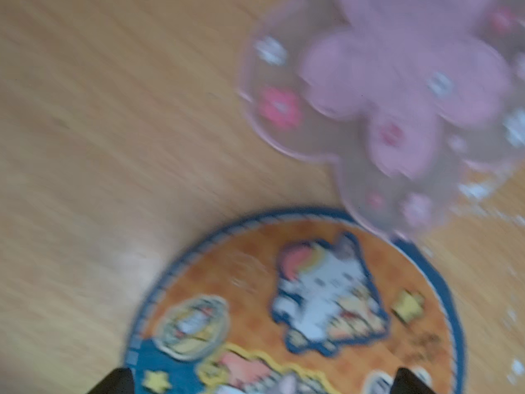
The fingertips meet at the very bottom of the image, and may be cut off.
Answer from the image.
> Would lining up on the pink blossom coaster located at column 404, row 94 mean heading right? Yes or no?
Yes
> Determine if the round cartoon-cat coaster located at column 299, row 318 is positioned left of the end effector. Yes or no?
No
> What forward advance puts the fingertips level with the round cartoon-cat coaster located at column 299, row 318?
Approx. 1.8 in
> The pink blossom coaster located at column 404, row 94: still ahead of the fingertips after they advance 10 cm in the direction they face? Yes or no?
No
